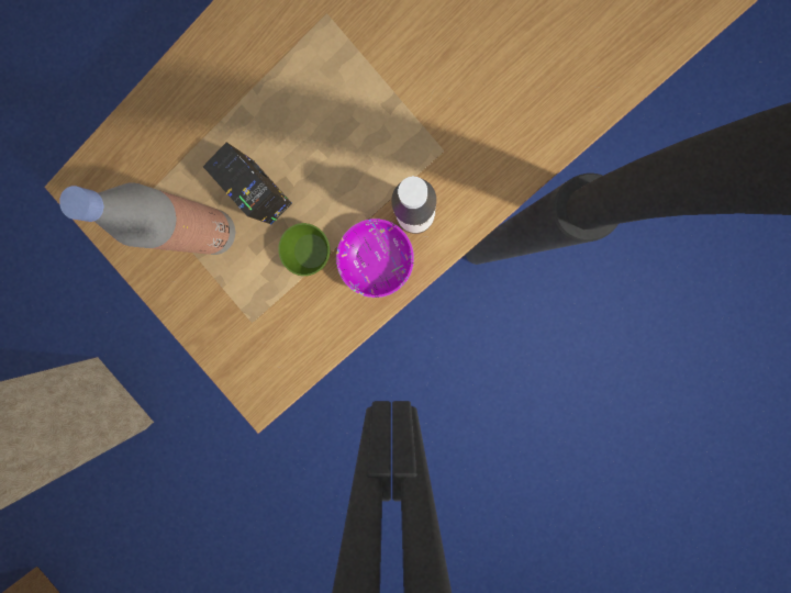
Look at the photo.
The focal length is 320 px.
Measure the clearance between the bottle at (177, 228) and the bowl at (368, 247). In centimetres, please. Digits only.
16.9
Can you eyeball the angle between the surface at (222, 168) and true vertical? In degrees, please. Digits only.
90
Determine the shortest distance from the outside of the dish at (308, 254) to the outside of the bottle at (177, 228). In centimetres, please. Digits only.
8.4
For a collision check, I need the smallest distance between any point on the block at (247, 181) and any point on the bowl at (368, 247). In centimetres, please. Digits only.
10.0
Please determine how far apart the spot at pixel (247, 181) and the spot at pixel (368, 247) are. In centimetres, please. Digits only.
17.7
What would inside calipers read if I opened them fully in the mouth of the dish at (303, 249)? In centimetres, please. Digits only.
6.9
